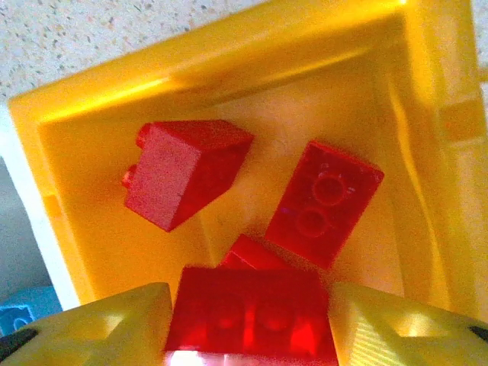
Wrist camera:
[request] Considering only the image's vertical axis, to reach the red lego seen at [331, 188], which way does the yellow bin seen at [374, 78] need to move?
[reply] Down.
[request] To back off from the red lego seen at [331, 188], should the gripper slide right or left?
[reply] Left.
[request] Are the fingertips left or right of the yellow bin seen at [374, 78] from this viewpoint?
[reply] Left.
